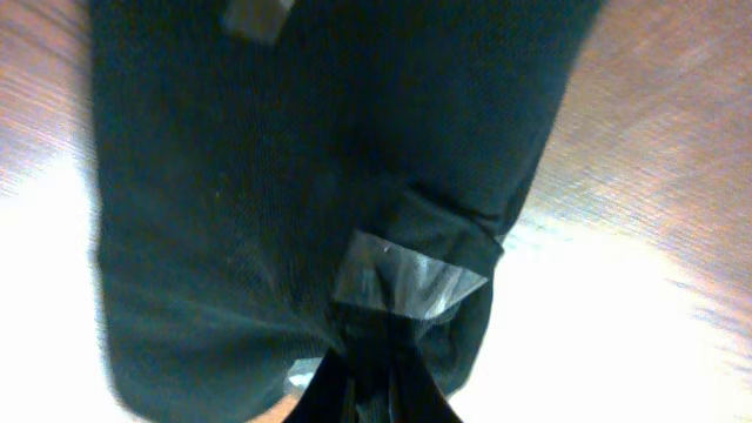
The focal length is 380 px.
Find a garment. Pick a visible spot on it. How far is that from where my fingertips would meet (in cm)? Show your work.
Where the fingertips would meet: at (374, 347), depth ≈ 9.5 cm
Garment: at (364, 127), depth ≈ 12.7 cm
Ahead = object depth − fingertip depth = 12.7 − 9.5 = 3.2 cm
Right of the fingertips ≈ -0.3 cm
Down from the fingertips ≈ -6.2 cm
Straight-line distance = √(ahead² + right² + down²) = √(3.2² + (-0.3)² + (-6.2)²) = 7.0 cm
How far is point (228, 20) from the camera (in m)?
0.12
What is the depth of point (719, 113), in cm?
12.2
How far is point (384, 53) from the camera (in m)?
0.12
